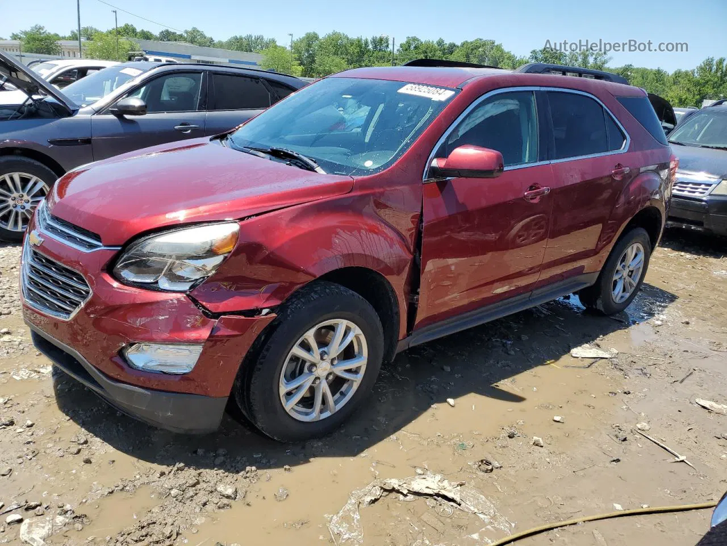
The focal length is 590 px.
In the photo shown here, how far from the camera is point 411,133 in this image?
3223 millimetres

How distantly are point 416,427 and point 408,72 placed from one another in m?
2.18

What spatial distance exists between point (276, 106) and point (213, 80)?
117 inches

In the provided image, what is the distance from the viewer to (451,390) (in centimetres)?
366

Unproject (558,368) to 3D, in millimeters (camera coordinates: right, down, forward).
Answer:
(1371, 668, 4172)

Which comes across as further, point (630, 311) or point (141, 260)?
point (630, 311)

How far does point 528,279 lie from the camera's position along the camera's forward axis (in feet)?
13.0

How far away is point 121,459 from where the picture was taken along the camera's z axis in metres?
2.73

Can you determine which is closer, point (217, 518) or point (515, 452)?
point (217, 518)

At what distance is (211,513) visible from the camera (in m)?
2.48

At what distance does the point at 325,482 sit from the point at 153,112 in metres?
4.93

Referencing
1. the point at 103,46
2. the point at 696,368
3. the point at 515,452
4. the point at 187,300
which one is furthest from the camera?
the point at 103,46

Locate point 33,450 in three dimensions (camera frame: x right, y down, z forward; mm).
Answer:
(-1526, 818, 2744)

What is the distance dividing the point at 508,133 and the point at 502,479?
2.03 metres

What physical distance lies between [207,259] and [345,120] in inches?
59.7

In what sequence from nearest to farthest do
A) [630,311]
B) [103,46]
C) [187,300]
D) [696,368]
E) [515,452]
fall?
1. [187,300]
2. [515,452]
3. [696,368]
4. [630,311]
5. [103,46]

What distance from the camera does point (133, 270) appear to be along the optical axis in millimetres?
2453

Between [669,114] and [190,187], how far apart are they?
25.8 feet

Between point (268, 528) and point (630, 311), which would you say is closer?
point (268, 528)

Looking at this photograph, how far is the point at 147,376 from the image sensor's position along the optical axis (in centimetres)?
247

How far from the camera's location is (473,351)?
4.21 metres

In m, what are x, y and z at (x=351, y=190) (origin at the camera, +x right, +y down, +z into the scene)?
(-0.06, -0.40, 2.88)

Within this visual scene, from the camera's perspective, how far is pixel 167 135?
625 centimetres
